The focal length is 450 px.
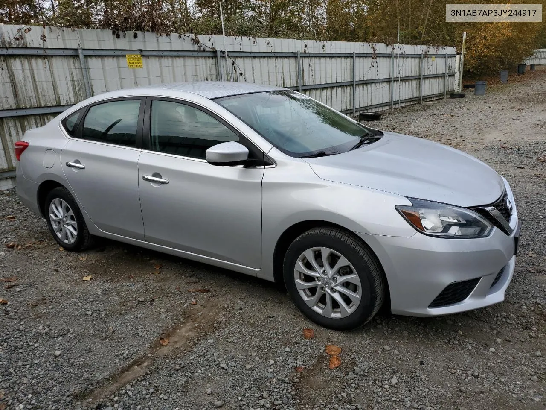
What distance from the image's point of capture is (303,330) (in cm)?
314

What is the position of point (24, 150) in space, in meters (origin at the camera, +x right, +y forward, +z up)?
(-2.57, 4.65, 0.57)

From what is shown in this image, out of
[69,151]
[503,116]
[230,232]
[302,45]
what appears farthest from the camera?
[503,116]

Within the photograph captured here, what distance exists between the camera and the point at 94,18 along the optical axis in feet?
25.1

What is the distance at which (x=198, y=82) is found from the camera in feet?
14.0

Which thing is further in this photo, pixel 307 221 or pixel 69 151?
pixel 69 151

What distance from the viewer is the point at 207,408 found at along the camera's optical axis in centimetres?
246

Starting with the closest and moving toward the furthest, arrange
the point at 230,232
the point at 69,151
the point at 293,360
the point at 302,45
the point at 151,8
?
the point at 293,360 → the point at 230,232 → the point at 69,151 → the point at 151,8 → the point at 302,45

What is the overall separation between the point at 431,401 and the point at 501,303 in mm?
1331

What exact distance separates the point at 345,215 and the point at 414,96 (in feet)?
57.2

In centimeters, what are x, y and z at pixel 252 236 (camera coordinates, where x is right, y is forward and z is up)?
(-15, 326, -23)

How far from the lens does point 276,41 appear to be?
36.5 feet

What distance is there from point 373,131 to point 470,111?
45.5 ft

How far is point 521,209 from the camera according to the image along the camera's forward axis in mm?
5363

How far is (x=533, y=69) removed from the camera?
38875 millimetres

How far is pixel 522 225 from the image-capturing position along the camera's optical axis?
487cm

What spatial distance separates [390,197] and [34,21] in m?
8.14

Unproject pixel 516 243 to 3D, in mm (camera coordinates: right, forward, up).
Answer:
(1621, 2996, -254)

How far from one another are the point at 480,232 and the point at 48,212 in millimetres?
4084

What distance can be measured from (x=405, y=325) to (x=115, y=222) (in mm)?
2620

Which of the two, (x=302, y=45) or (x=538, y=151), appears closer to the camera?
(x=538, y=151)

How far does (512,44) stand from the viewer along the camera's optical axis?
3102cm

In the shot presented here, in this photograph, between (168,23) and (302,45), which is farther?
(302,45)
